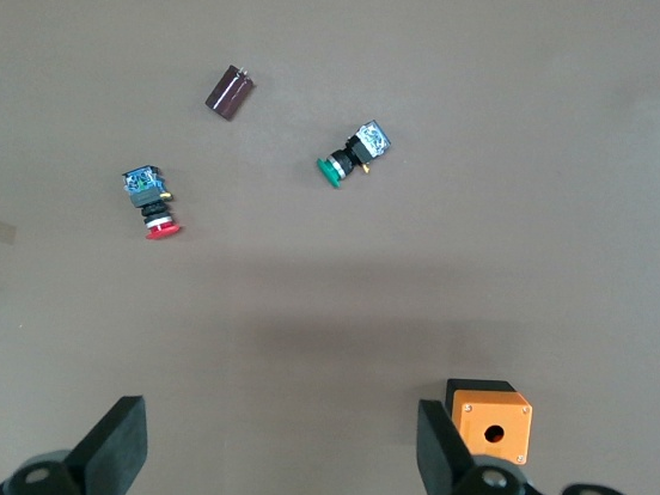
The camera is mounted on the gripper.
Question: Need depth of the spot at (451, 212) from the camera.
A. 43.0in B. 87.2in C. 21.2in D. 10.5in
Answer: C. 21.2in

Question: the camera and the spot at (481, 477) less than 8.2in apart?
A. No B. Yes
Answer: B. Yes

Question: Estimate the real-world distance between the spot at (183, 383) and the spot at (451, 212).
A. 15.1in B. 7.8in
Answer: A. 15.1in

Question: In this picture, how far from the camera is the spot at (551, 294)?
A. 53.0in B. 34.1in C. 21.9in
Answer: C. 21.9in

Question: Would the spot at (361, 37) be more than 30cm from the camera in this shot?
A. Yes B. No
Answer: A. Yes

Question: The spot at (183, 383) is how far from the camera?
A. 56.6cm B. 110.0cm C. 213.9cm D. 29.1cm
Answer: A. 56.6cm

